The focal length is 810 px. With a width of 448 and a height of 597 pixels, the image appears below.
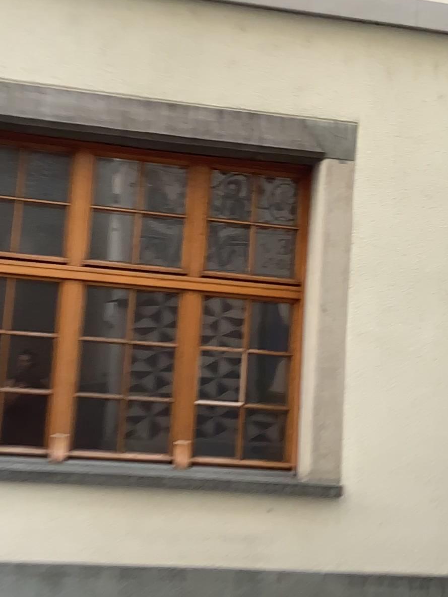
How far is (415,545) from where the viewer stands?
4.64 metres

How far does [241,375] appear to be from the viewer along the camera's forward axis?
15.7 feet

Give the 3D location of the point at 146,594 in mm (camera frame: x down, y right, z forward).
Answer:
(1549, -405, 4265)

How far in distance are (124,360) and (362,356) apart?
4.45ft

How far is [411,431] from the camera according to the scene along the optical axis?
471cm

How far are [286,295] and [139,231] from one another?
3.14 ft

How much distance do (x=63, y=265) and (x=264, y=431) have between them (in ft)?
4.93

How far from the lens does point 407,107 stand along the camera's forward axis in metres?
4.92

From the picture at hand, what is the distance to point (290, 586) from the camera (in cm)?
446

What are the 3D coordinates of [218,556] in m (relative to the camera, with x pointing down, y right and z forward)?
(1.38, -0.03, 4.39)

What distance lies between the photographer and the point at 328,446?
15.2ft

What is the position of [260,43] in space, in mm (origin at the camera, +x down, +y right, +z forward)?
(-1489, 211, 4721)

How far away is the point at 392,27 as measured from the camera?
4.94 m

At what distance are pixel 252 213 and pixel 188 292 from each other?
0.64 m

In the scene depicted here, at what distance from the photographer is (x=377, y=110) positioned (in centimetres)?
486

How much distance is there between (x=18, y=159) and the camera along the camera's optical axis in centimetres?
455

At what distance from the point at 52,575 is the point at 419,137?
3236mm
